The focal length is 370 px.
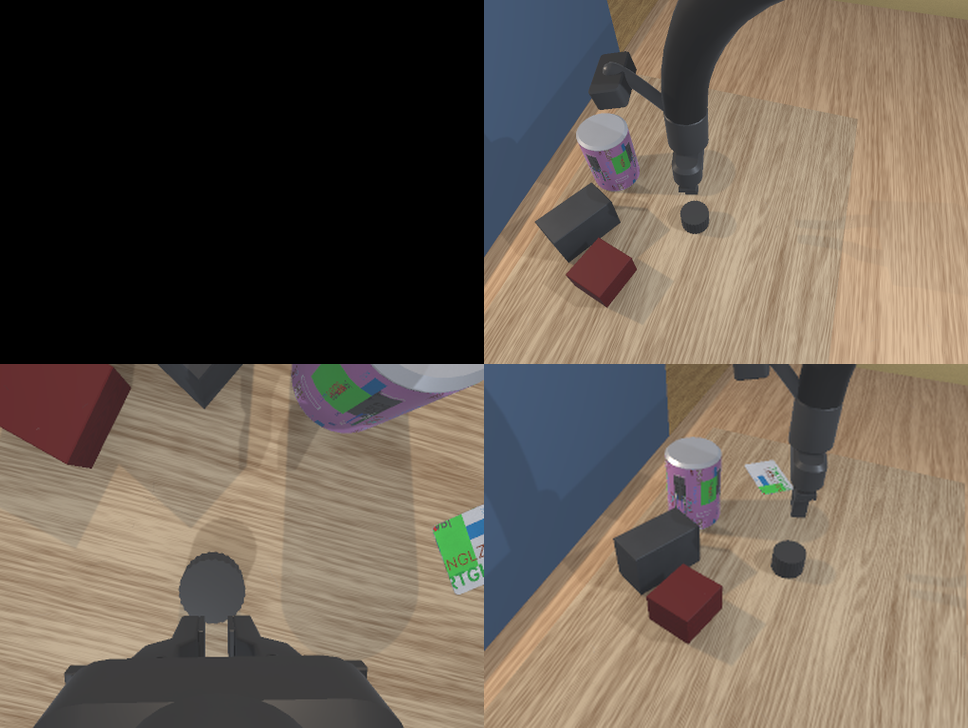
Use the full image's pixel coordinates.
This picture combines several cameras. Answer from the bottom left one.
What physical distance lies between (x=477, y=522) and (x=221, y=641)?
195 millimetres

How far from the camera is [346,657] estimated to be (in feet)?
0.901

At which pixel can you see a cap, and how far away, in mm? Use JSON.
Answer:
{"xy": [212, 587], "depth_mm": 232}

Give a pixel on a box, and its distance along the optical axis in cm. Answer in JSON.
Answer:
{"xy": [46, 391], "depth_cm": 19.6}

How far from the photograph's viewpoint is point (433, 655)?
278 millimetres

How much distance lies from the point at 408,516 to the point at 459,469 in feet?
0.146

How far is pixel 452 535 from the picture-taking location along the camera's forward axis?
0.867ft

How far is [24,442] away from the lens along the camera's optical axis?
0.239 metres

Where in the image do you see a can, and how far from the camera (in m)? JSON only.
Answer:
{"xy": [395, 364], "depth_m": 0.140}

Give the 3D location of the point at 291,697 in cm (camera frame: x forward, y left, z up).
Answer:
(8.6, -1.2, -3.5)

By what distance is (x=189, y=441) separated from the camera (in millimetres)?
246

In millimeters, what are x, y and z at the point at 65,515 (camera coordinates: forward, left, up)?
(248, 121, 21)

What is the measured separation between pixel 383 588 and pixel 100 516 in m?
0.204

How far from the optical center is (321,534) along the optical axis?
10.23 inches

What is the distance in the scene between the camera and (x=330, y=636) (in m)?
0.271

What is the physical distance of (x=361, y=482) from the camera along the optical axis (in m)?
0.256
